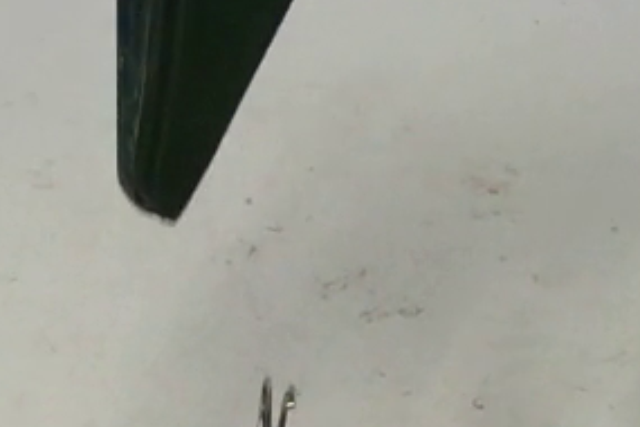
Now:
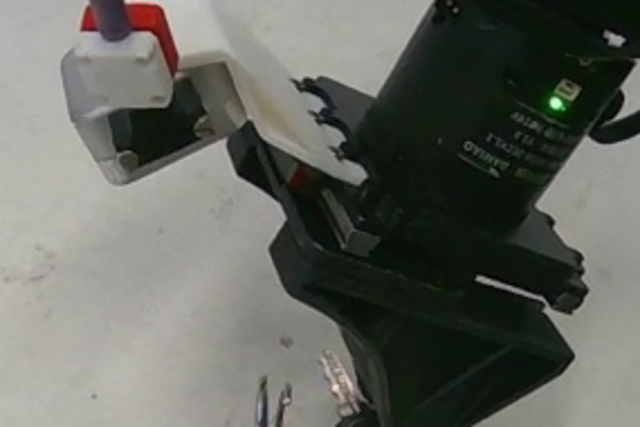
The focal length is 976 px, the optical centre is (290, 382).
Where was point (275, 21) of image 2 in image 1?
[316, 210]
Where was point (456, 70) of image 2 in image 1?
moved
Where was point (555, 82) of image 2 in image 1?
moved
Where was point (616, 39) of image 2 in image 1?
moved
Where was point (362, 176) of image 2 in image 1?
moved
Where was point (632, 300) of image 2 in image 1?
out of view
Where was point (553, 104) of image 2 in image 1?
moved
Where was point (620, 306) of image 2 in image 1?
out of view
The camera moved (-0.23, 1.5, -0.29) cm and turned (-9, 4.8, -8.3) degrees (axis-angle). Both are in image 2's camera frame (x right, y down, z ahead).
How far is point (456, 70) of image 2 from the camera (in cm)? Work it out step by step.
Same point in image 1: it moved, so can't triangulate
Depth: about 25.0 cm
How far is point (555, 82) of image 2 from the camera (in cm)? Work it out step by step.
Same point in image 1: it moved, so can't triangulate
Depth: about 24.4 cm
